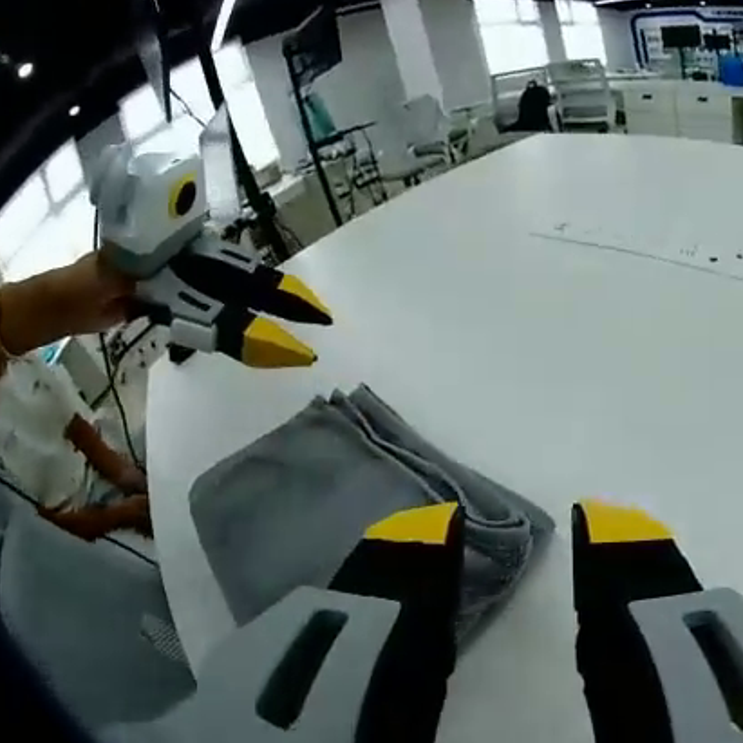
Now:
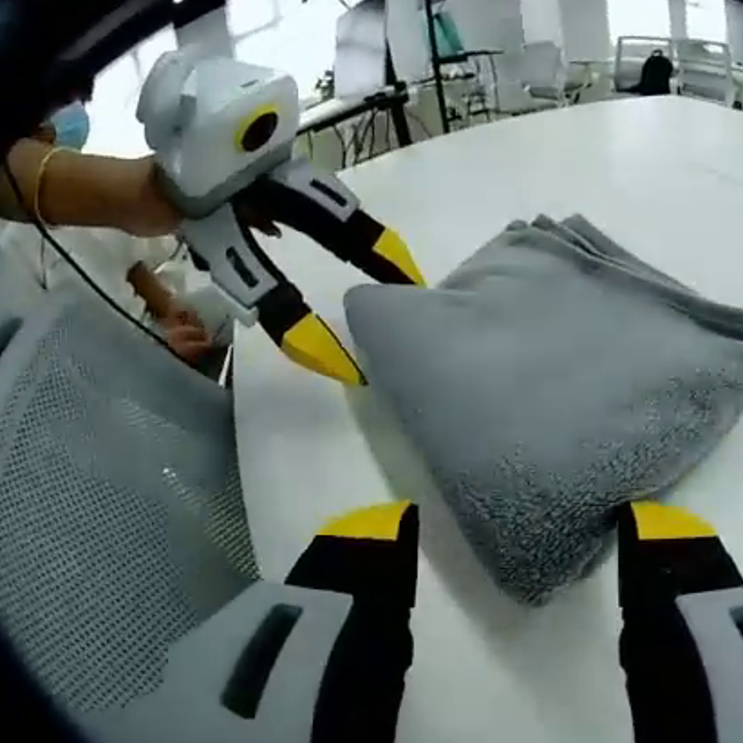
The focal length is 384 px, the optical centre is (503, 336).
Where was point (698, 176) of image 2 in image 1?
[535, 252]
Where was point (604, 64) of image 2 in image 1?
[484, 106]
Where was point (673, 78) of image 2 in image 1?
[551, 106]
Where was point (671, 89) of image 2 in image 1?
[550, 118]
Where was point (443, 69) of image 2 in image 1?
[322, 152]
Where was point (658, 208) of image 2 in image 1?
[479, 319]
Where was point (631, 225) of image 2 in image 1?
[446, 352]
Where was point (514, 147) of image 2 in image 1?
[361, 257]
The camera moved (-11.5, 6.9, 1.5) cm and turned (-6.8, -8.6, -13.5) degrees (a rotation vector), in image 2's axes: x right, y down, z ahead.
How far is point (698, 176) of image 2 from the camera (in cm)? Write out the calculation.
In image 1: (535, 252)
Lens distortion: too large to triangulate
Depth by eye ~ 40.8 cm
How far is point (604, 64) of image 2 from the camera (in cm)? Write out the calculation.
In image 1: (484, 106)
Lens distortion: too large to triangulate
Depth by eye ~ 273.9 cm
